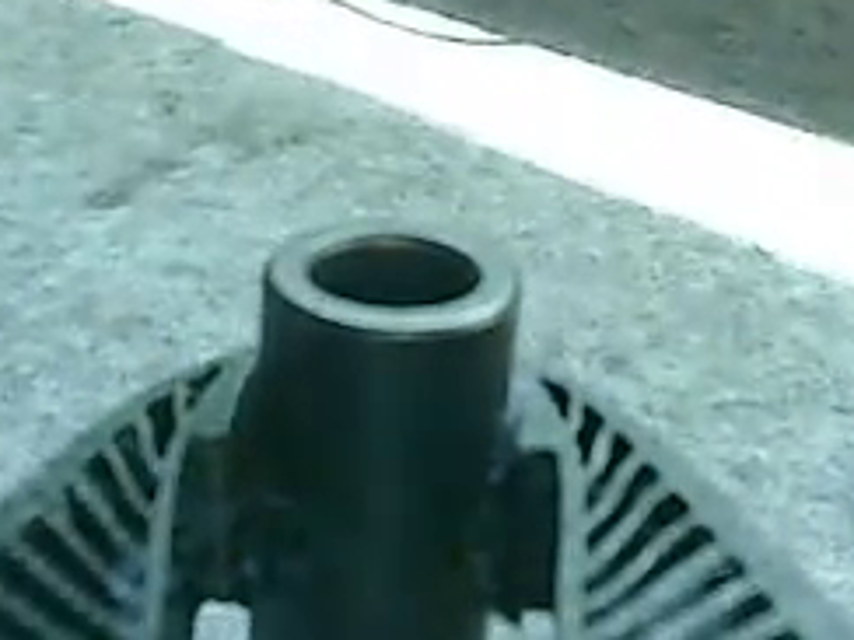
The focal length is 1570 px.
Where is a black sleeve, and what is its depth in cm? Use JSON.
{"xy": [383, 480], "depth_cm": 11.2}
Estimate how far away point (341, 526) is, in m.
0.113
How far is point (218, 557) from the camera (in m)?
0.112
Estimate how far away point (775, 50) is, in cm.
45.6
